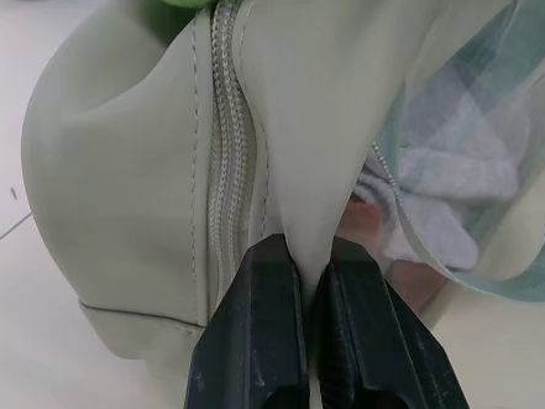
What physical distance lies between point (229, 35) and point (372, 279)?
0.167ft

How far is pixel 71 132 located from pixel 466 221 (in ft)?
0.554

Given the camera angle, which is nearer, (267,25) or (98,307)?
(267,25)

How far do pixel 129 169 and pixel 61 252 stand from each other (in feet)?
0.112

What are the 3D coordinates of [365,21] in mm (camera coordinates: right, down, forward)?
(17, -34, 93)

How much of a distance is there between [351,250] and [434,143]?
0.455 ft

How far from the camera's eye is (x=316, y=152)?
83 mm

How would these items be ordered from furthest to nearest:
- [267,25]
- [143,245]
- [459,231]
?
1. [459,231]
2. [143,245]
3. [267,25]

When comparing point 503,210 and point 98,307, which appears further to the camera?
point 503,210

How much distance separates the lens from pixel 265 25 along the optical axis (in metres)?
0.089

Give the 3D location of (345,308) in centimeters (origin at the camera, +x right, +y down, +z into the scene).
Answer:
(1.1, 1.5, 7.1)

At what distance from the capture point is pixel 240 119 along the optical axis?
0.093 metres

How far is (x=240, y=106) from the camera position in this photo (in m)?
0.093

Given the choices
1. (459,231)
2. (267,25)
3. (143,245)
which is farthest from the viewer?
(459,231)

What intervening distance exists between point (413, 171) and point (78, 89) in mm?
143

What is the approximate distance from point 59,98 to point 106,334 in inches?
2.89

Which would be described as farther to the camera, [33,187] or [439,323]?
[439,323]

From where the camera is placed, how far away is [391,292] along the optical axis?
7.4 cm

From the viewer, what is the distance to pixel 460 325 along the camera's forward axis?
0.212m

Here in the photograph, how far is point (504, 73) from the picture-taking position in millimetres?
216

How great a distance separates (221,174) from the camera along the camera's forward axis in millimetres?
99

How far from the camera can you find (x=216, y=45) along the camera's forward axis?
0.299ft

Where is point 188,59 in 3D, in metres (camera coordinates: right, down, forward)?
(-0.016, -0.027, 0.093)
